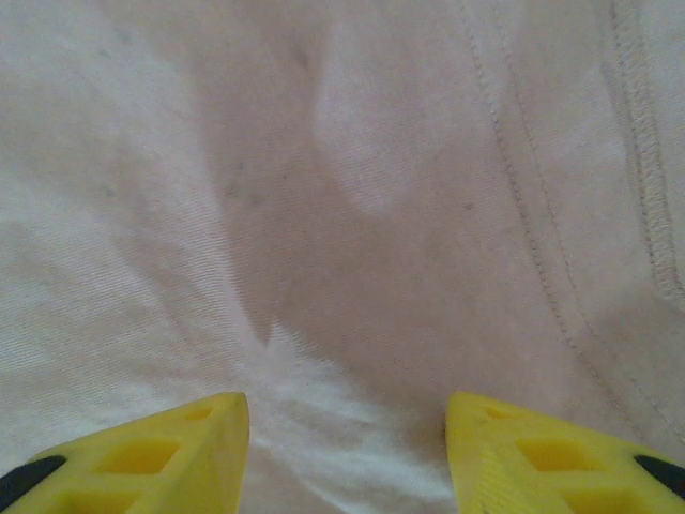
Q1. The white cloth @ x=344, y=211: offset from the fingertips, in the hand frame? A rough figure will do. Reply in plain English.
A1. To get to the white cloth: 0.00 m to the left, 0.04 m up and 0.03 m forward.

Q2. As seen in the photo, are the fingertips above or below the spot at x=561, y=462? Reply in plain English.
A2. In the photo, the fingertips are above the spot at x=561, y=462.

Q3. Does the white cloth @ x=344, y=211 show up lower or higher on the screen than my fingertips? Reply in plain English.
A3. The white cloth @ x=344, y=211 is higher in the camera image.

